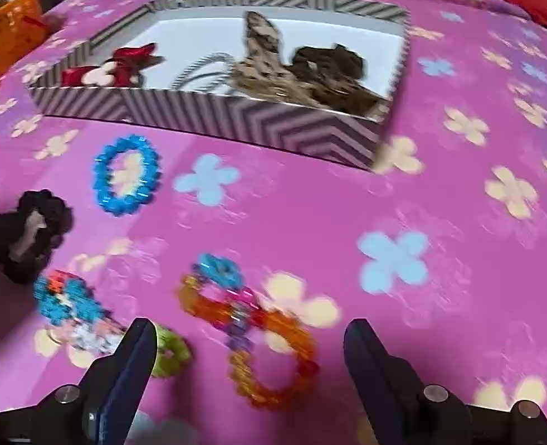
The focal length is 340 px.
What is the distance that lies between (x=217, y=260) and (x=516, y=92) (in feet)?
1.019

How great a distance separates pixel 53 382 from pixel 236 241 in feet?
0.393

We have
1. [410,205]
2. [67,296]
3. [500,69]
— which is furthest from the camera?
[500,69]

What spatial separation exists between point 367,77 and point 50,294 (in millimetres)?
275

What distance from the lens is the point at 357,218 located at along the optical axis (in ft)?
0.581

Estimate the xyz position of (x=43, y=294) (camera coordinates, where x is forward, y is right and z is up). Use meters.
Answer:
(0.155, -0.126, -0.039)

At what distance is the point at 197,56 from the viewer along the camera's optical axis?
1.016 feet

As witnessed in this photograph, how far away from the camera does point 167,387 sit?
0.130 meters

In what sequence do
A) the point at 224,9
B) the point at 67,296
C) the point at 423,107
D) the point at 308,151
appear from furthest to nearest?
the point at 224,9
the point at 423,107
the point at 308,151
the point at 67,296

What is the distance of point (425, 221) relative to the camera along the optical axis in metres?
0.173

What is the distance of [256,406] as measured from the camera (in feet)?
0.405

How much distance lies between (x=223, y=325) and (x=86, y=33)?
22.36 inches

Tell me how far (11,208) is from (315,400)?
249mm

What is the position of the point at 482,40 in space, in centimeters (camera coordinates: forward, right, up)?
(32.7, 26.4, 22.7)

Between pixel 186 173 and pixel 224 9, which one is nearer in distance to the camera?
pixel 186 173

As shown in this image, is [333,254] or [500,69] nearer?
[333,254]

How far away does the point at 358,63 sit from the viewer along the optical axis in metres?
0.249

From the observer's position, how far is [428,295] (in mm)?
147

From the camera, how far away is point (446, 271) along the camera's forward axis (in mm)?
153

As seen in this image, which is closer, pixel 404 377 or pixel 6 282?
pixel 404 377

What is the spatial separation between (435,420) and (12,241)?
0.217 meters

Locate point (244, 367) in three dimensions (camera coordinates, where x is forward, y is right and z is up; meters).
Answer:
(0.134, -0.011, -0.060)

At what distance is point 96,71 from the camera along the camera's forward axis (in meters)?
0.268
